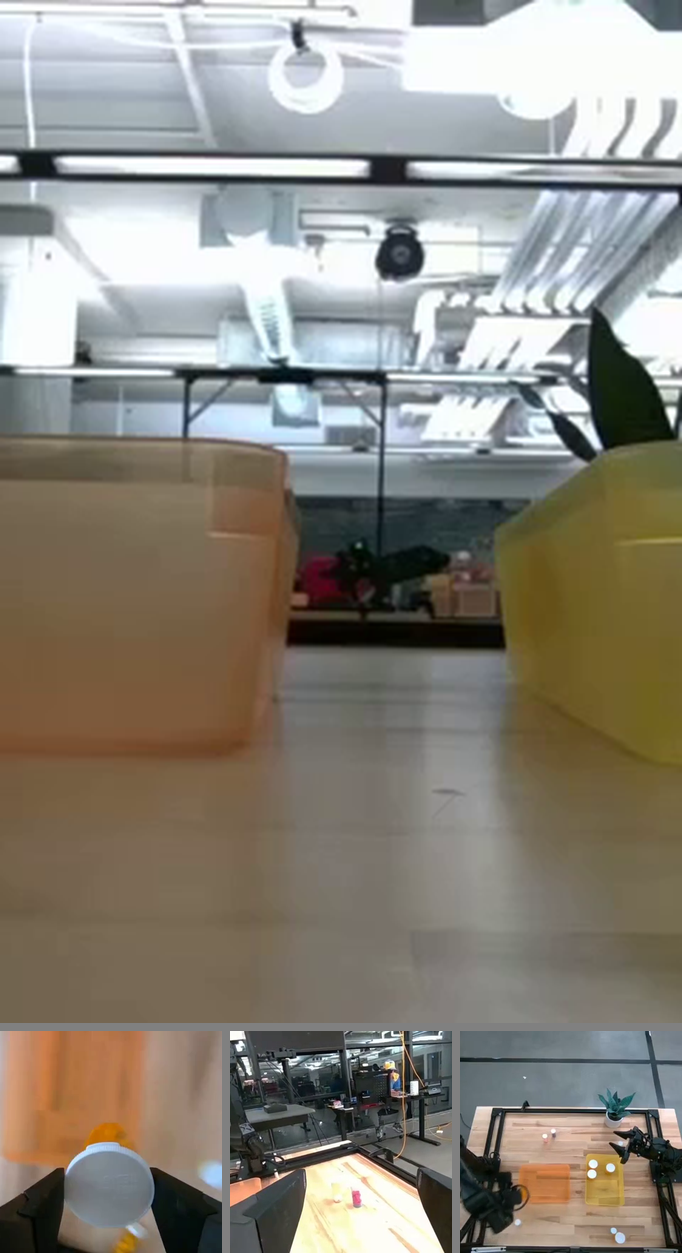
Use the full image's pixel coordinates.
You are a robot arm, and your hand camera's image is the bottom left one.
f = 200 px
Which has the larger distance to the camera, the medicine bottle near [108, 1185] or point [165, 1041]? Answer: point [165, 1041]
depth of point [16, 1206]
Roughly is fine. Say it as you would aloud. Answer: six centimetres
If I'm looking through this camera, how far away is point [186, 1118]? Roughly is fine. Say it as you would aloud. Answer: twenty-nine centimetres
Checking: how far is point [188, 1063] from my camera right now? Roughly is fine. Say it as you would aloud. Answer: twenty-nine centimetres
